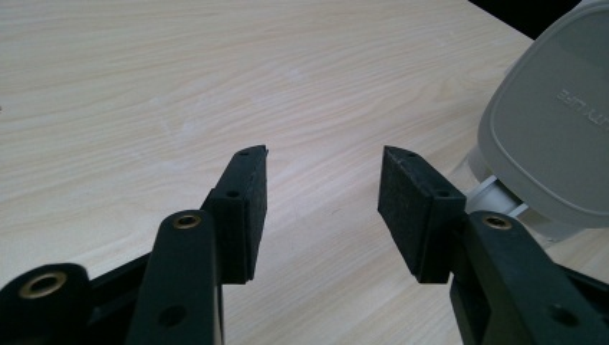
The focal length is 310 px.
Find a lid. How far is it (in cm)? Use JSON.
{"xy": [552, 135], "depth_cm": 13.1}
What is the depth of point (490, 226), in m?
0.071
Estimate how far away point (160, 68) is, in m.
0.307
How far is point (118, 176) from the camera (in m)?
0.226
